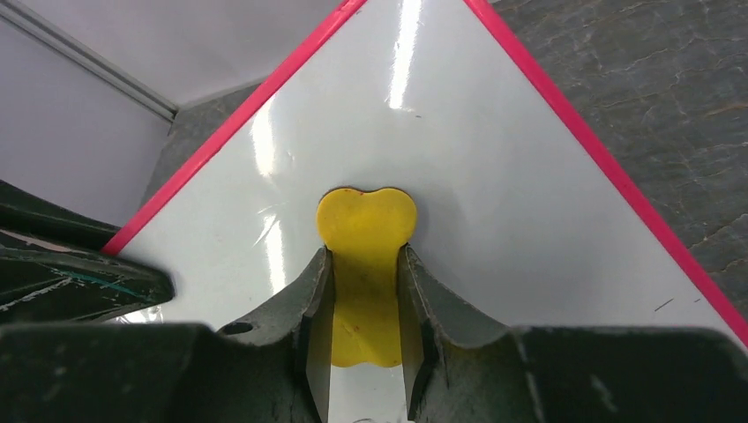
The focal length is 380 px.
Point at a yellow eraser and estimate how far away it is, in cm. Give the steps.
Location: (364, 219)
Edges: (366, 192), (366, 361)
Size in pixels = 361 - 192 = 169 px
True size ≈ 6.7 cm
Depth = focal length × true size / size in pixels = 380 × 6.7 / 169 = 15.1 cm
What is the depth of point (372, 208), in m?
0.138
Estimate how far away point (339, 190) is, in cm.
13.7
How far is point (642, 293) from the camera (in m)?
0.156
